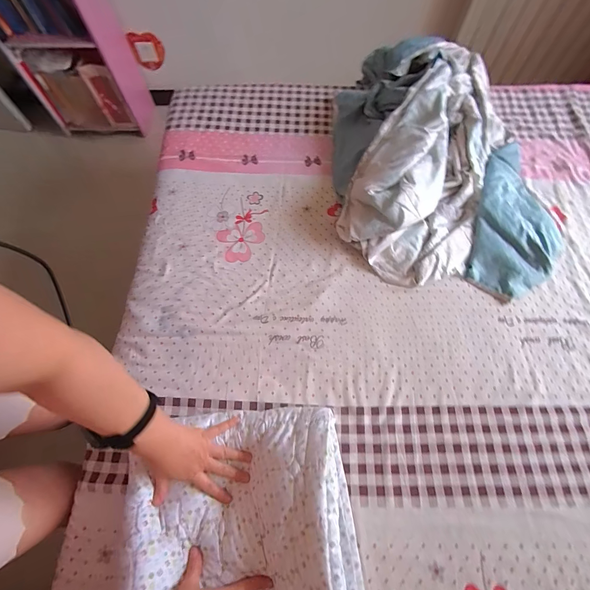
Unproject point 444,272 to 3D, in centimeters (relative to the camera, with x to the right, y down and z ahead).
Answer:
(36.5, -5.4, 73.5)

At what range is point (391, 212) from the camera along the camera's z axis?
69.9cm

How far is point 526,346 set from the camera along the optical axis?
67.9 centimetres

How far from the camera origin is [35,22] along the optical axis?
135.0 cm

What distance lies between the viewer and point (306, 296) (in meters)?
0.72

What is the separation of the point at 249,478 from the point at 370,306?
43.3 centimetres

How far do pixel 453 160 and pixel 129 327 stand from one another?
92.1 centimetres

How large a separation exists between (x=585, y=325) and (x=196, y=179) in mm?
1059

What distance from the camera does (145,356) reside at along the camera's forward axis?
65.9 cm

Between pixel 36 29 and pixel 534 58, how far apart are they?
250.5 cm

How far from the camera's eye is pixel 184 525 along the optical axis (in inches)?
19.49

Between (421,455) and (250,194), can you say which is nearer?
(421,455)

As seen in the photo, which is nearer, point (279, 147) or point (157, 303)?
point (157, 303)

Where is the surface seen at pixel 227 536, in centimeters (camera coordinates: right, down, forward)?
(-10.7, 38.7, 49.1)

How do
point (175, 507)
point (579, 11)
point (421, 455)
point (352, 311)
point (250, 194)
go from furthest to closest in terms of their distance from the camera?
point (579, 11) > point (250, 194) > point (352, 311) > point (421, 455) > point (175, 507)

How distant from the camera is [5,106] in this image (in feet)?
5.71

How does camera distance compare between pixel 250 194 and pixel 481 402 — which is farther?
pixel 250 194

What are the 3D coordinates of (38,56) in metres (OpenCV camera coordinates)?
(-1.151, -1.071, 1.389)

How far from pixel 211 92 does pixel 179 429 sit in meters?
1.05

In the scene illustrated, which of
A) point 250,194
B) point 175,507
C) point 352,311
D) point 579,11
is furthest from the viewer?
point 579,11

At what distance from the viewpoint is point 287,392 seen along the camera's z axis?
635 mm

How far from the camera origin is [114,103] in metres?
1.59

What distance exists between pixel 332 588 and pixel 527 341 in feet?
2.04
